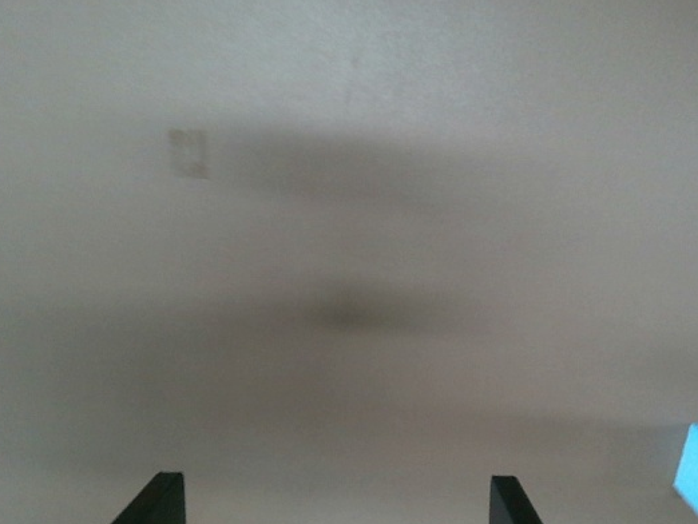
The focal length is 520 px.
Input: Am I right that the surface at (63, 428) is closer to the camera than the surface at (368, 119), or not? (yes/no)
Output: no
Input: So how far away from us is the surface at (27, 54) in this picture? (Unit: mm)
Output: 306 mm
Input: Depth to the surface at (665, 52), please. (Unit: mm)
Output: 307 mm
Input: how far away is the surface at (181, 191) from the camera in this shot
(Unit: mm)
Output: 330 mm
